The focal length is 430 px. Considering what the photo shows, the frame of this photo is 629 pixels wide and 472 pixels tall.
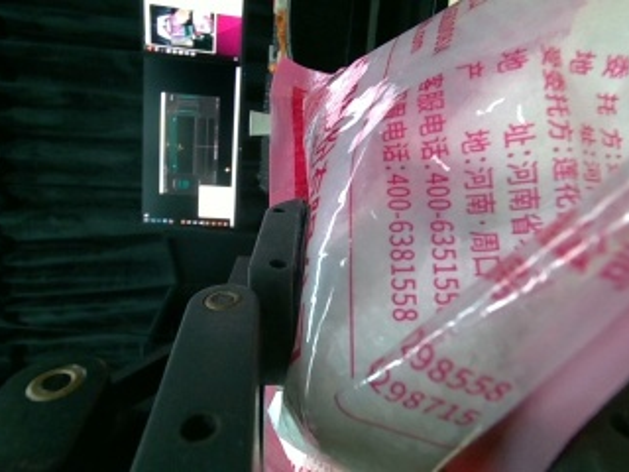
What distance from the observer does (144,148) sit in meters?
1.68

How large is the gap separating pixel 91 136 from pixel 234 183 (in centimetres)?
75.2

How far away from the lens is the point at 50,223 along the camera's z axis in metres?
2.01

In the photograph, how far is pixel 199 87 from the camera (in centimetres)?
165.8

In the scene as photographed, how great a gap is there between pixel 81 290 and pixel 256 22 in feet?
4.80

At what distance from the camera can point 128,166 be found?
1968mm

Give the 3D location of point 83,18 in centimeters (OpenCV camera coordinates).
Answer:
(-98.0, -92.4, 183.3)

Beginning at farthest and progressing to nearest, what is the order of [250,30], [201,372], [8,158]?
[8,158]
[250,30]
[201,372]

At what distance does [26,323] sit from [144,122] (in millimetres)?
1203

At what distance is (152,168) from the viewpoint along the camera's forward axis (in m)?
1.69

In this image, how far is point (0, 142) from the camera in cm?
192.2

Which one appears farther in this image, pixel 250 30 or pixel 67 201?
pixel 67 201

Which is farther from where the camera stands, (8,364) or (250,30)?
(8,364)

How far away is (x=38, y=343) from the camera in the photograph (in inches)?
82.86

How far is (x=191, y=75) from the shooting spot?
65.08 inches

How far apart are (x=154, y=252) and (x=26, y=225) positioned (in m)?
0.59

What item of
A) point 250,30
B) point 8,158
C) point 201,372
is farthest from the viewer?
point 8,158

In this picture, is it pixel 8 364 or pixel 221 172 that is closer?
pixel 221 172

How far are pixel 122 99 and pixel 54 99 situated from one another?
295mm

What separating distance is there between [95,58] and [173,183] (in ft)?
2.33

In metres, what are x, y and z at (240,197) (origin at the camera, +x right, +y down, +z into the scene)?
(-0.296, -0.155, 1.739)

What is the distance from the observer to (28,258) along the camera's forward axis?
202.9cm

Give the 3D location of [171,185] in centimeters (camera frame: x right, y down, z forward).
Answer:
(-56.2, -19.8, 170.4)
